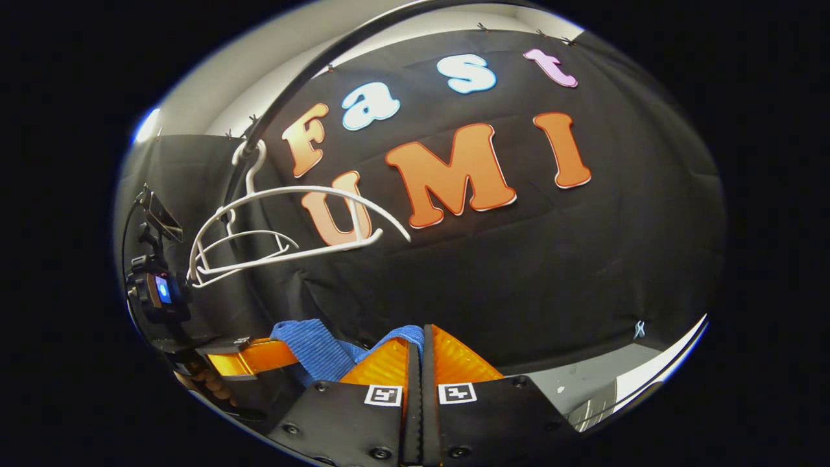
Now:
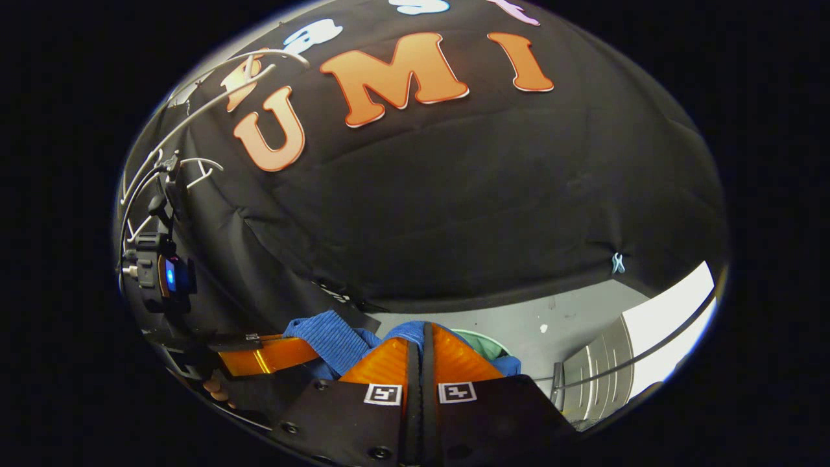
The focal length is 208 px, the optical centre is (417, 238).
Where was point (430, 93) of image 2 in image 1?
[483, 200]
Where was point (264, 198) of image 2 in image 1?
[324, 266]
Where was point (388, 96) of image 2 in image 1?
[447, 202]
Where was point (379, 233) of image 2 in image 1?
[427, 314]
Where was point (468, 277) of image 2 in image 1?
[501, 352]
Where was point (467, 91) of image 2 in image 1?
[514, 197]
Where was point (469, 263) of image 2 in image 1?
[503, 342]
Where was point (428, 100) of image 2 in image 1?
[481, 207]
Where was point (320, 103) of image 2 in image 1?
[386, 197]
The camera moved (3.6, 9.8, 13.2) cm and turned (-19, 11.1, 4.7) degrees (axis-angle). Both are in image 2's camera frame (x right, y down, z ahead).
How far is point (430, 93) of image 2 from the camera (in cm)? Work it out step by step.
Same point in image 1: (483, 200)
Lens distortion: too large to triangulate
Depth by eye ≈ 42.9 cm
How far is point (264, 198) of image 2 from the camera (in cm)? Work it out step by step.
Same point in image 1: (324, 266)
Lens distortion: too large to triangulate
Depth by eye ≈ 64.0 cm
